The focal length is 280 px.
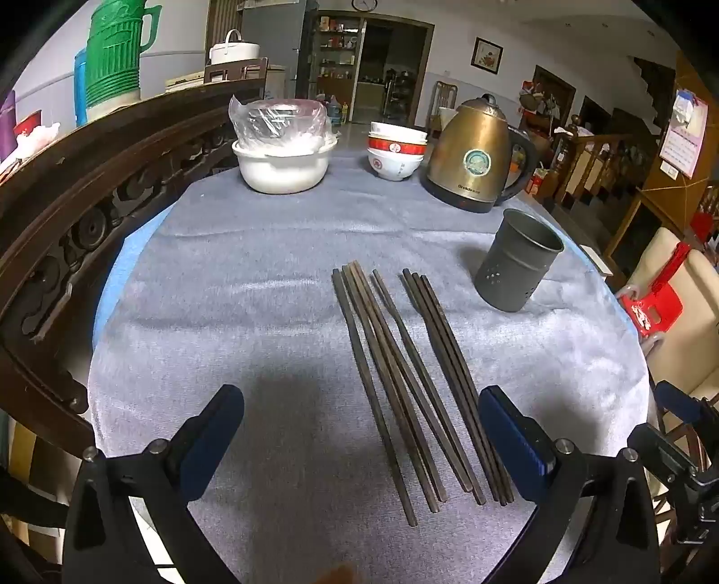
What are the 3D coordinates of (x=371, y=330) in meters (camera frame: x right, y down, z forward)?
(0.012, 0.020, 0.250)

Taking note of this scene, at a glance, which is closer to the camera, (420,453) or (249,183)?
(420,453)

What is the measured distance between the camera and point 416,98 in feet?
11.164

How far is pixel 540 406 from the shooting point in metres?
0.216

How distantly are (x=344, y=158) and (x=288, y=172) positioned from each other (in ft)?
0.796

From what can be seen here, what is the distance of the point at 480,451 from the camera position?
0.185 m

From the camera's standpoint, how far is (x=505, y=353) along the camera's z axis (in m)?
0.255

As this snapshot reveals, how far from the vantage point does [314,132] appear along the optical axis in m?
0.352

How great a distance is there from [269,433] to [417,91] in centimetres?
483.6

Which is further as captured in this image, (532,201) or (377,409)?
(532,201)

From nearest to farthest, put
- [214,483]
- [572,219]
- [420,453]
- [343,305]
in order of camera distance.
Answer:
[214,483] < [420,453] < [343,305] < [572,219]

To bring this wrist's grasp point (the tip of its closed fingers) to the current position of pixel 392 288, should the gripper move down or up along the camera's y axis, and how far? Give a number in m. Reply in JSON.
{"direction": "up", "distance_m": 0.056}

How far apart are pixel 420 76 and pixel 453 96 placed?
617 millimetres

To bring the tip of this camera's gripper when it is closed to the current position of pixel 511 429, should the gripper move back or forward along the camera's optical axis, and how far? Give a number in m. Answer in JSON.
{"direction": "back", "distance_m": 0.057}

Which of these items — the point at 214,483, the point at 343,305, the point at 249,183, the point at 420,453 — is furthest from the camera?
the point at 249,183

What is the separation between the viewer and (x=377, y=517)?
0.147 metres

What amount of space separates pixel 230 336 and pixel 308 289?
9.2 centimetres

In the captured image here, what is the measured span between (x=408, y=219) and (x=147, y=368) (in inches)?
15.36

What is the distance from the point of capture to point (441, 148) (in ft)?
1.386

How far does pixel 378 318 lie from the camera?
259 mm

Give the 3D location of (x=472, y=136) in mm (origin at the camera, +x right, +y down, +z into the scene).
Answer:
(192, -290, 370)

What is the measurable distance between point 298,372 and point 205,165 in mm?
614

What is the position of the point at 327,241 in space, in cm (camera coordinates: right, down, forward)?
(-3.8, -8.3, 33.6)

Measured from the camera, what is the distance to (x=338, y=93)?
11.000ft

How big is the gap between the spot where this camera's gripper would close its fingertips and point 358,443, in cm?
8.2

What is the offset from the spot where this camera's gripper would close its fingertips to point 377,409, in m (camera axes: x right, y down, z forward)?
(0.015, 0.042, 0.070)

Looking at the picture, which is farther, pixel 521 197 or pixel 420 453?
pixel 521 197
